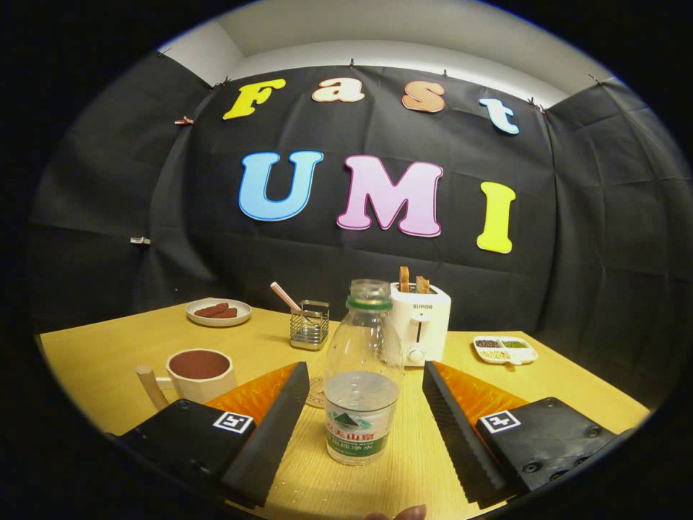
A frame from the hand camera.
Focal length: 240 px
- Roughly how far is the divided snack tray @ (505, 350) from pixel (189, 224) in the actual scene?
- Around 46.7 inches.
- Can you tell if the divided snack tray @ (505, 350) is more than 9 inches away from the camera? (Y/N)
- Y.
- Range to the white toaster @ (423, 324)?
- Around 14.8 inches.
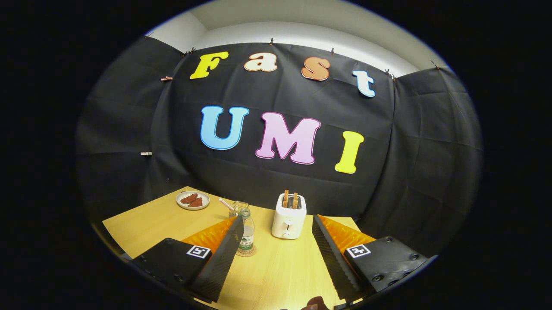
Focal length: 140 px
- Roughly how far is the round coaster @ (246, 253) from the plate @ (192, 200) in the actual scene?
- Around 19.1 inches.
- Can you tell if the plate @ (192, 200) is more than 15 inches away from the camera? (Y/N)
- Y.
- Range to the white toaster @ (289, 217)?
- Around 18.6 inches.
